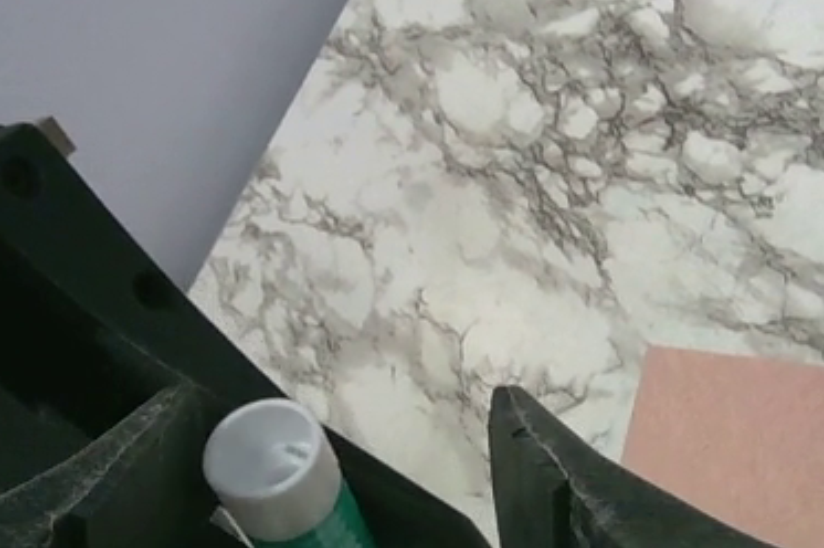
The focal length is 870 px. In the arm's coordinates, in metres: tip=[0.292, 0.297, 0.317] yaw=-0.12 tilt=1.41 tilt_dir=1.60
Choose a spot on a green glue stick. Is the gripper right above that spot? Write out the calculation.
Green glue stick: at (268, 458)
Where the gripper would land: (341, 406)
Error right in the image ≈ 0.000 m
Error up in the image ≈ -0.013 m
Image right, in the arm's axes = (cos(yaw), sin(yaw)) = (cos(-0.12), sin(-0.12)) = (0.993, -0.120)
Image up, in the arm's axes = (-sin(yaw), cos(yaw)) = (0.120, 0.993)
Move = error right · image right + error up · image up = 0.000 · (0.993, -0.120) + (-0.013) · (0.120, 0.993) = (-0.002, -0.013) m
Goal = tip + move = (0.292, 0.297) + (-0.002, -0.013) = (0.290, 0.284) m
Distance to move = √((-0.002)² + (-0.013)²) = 0.013 m
Lined up (within 0.02 m)? 0.013 < 0.02, so yes
